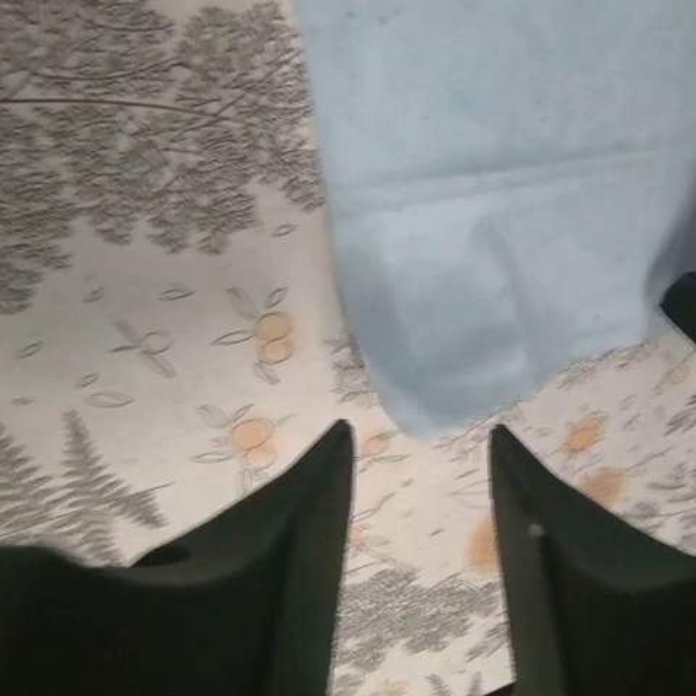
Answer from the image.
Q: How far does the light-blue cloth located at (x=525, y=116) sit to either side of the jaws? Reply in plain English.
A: It comes to 2.9cm right.
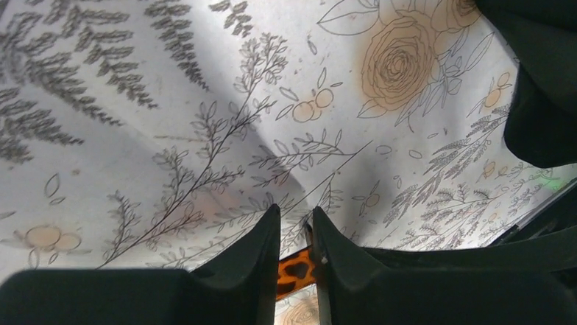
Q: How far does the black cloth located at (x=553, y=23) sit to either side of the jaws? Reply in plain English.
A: It comes to 11.7cm right.
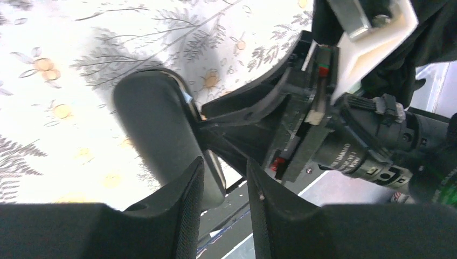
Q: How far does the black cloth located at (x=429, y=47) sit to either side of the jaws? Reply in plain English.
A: It comes to 26.5cm right.
